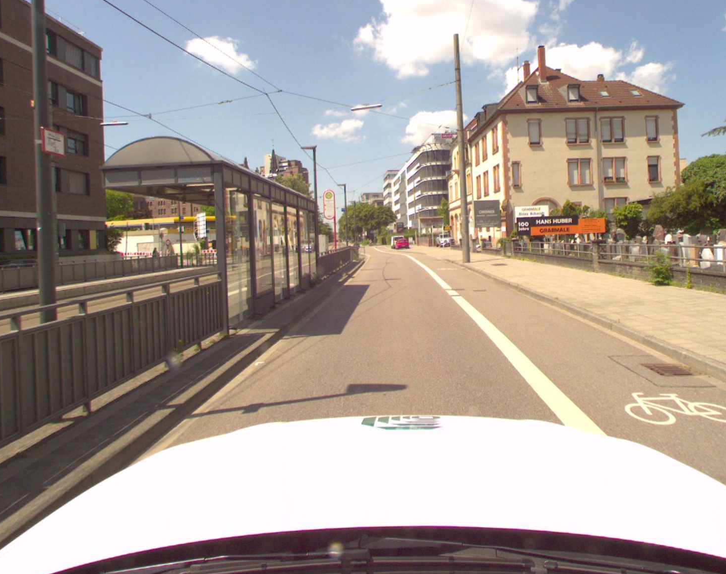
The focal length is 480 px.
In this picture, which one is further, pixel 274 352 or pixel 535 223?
pixel 535 223

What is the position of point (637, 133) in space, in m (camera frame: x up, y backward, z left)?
(12.43, -37.31, -22.73)

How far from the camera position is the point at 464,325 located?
27.3 feet

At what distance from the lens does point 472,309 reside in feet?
33.3

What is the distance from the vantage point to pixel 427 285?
51.0ft

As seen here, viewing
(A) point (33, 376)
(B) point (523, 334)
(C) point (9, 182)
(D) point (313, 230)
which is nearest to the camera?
(A) point (33, 376)

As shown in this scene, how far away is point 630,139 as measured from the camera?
1471 inches

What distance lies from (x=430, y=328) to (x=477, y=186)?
4277 centimetres

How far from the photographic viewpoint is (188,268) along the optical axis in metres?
30.8

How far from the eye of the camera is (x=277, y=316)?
9307 millimetres

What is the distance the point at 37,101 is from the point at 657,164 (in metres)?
44.1

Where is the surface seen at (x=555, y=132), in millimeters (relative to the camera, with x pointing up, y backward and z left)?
(12458, -37407, -15882)

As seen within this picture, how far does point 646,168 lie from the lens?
37553mm

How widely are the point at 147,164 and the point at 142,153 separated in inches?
7.4

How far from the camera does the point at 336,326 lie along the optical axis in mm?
8733

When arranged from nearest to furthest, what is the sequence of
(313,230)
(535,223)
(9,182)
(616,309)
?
(616,309) < (313,230) < (535,223) < (9,182)

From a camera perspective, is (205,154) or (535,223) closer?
(205,154)

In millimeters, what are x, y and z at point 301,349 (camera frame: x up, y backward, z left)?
(-842, -7054, 844)

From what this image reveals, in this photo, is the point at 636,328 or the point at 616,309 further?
the point at 616,309

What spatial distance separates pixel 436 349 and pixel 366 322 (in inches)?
97.6

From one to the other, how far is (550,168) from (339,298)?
103 ft

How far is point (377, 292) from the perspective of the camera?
45.7 feet

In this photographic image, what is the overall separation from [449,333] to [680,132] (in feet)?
134
